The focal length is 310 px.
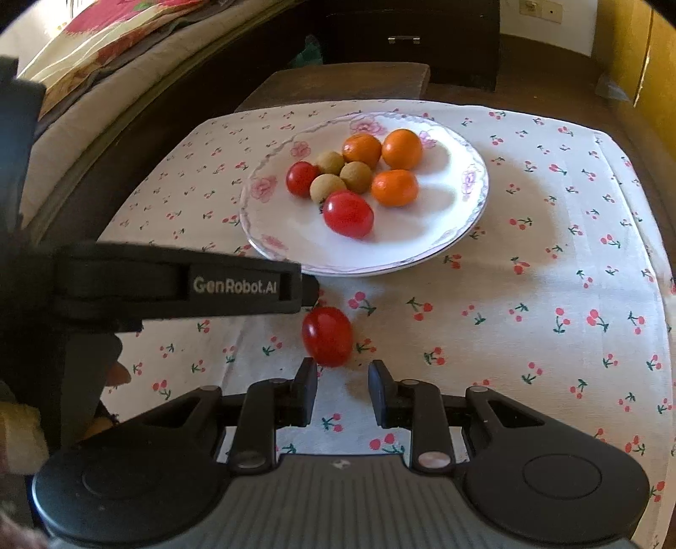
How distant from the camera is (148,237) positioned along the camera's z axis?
27.5 centimetres

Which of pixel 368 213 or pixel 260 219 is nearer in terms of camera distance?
pixel 368 213

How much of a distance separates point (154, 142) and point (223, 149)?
0.154 meters

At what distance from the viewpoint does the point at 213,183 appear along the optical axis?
30.0cm

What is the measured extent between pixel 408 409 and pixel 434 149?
21.6 centimetres

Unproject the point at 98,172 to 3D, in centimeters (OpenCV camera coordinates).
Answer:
(-31.7, -16.1, 30.1)

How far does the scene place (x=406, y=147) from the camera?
8.75 inches

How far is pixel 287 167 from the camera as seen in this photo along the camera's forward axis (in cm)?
25.6

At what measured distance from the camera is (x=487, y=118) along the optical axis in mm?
266

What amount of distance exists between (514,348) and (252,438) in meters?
0.157

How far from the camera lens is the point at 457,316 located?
181 mm

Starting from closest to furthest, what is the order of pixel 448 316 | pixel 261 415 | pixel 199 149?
pixel 261 415
pixel 448 316
pixel 199 149

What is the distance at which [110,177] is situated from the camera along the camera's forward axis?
1.053 ft

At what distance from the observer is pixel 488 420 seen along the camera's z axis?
0.070 metres

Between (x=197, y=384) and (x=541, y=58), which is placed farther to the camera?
(x=541, y=58)

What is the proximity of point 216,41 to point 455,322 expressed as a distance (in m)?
0.637

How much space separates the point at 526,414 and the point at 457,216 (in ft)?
0.492

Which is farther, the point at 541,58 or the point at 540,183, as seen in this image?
the point at 541,58

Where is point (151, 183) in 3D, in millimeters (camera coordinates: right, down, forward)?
(-237, -140, 330)

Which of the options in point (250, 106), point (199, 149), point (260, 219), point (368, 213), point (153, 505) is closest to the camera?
point (153, 505)

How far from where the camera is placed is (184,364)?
0.660 ft

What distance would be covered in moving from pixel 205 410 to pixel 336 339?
10.0 centimetres

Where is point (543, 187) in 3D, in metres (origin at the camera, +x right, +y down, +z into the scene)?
(0.169, -0.090, 0.214)
